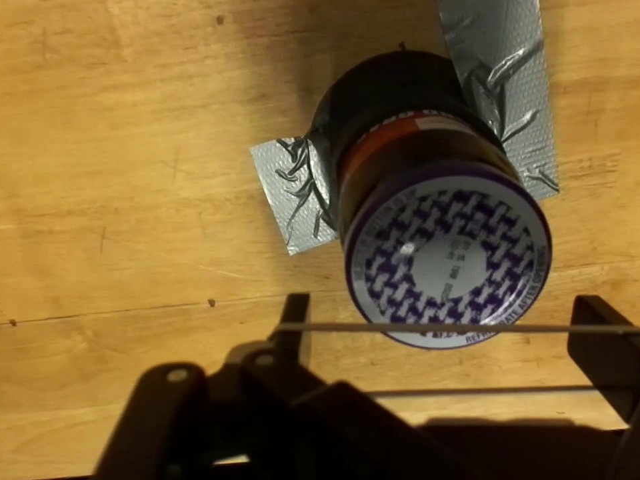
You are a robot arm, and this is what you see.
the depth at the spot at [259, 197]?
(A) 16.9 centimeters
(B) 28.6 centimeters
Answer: B
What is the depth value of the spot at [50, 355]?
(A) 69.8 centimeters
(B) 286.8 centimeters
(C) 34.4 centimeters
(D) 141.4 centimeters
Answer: C
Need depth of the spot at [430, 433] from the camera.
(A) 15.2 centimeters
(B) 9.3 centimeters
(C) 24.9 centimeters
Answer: B
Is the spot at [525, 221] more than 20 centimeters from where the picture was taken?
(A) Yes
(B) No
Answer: B
